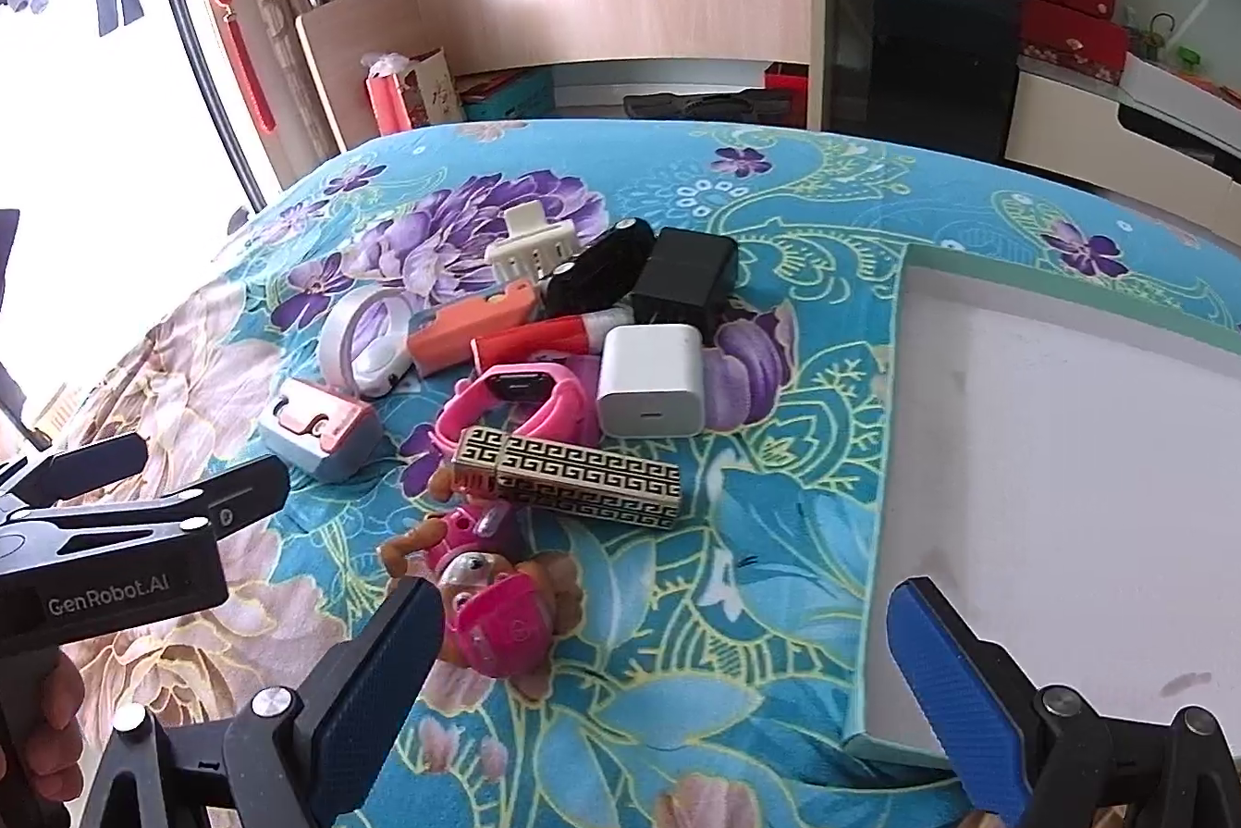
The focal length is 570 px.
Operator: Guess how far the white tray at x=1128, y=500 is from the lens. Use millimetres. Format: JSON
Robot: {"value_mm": 177}
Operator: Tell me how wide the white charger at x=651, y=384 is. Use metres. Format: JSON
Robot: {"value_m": 0.040}
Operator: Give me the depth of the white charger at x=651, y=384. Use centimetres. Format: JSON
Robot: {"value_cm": 21.6}
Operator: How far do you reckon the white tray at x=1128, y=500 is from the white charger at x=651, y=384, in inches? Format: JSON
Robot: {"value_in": 8.2}
